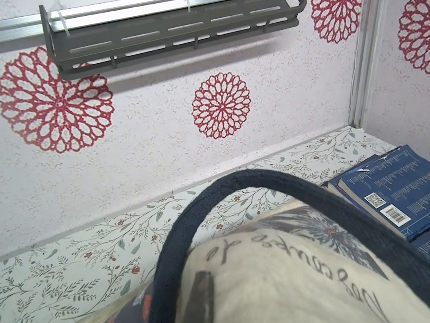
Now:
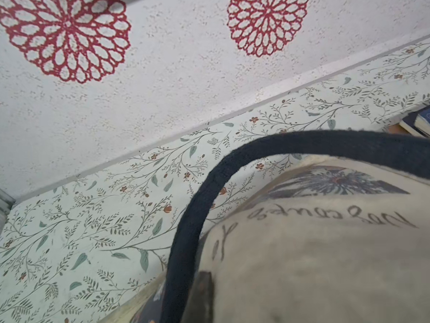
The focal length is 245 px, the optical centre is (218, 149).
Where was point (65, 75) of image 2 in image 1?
[46, 145]
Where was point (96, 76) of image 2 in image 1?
[75, 147]
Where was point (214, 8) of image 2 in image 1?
[182, 101]
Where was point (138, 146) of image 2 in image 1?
[102, 214]
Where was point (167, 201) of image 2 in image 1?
[135, 263]
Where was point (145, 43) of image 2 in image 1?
[124, 123]
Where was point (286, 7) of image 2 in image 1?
[235, 105]
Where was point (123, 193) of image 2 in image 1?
[88, 259]
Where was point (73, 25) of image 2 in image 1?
[64, 105]
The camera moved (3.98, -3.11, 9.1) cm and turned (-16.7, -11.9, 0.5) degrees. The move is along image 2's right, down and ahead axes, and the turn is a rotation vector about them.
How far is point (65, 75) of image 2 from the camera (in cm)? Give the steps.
Match in image 1: (46, 145)
Lens distortion: small, but non-square pixels can throw off triangulation
Depth by eye ≈ 47.4 cm
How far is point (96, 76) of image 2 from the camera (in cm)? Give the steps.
Match in image 1: (75, 147)
Lens distortion: small, but non-square pixels can throw off triangulation
Depth by eye ≈ 48.8 cm
